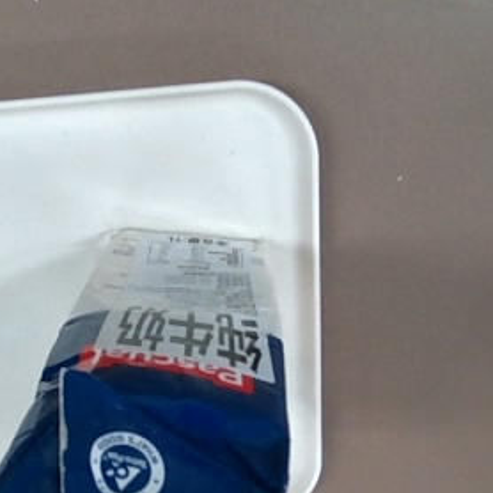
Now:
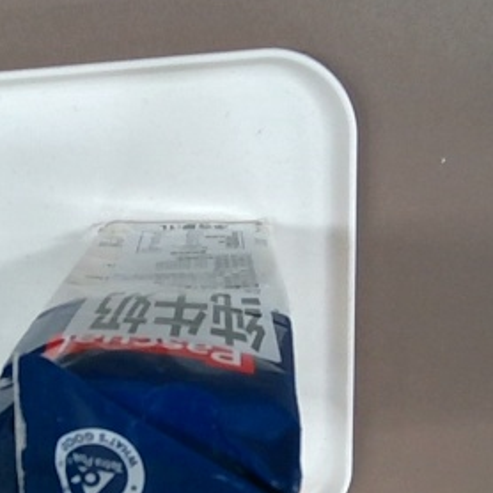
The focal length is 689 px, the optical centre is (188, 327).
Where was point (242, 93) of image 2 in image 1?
[215, 119]
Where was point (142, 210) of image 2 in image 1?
[128, 223]
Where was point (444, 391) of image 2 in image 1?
[406, 388]
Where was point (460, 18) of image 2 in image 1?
[411, 52]
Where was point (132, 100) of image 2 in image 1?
[117, 125]
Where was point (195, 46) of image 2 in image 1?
[174, 78]
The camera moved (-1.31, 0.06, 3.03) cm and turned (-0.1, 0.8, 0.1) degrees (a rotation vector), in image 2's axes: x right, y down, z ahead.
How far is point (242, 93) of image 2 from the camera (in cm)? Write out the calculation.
Same point in image 1: (215, 119)
Lens distortion: small
With the camera's turn undone = (215, 119) rotated by (0.1, -0.8, -0.1) degrees = (205, 118)
Disparity in x = 205 - 242 = -37 px
Pixels from centre = 205 - 188 = 17 px
Depth = (focal length · move right - pixels from centre · move ahead) / disparity = (689 · (-1.31) - 17 · 3.03) / (-37) = (-902.59 - 51.51) / (-37) = -954.1 / (-37) = 25.8 cm
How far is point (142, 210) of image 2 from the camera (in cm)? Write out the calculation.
Same point in image 1: (128, 223)
Lens distortion: small
With the camera's turn undone = (128, 223) rotated by (0.1, -0.8, -0.1) degrees = (118, 222)
Disparity in x = 118 - 142 = -24 px
Pixels from centre = 118 - 188 = -70 px
Depth = (focal length · move right - pixels from centre · move ahead) / disparity = (689 · (-1.31) - (-70) · 3.03) / (-24) = (-902.59 - (-212.1)) / (-24) = -690.49 / (-24) = 28.8 cm
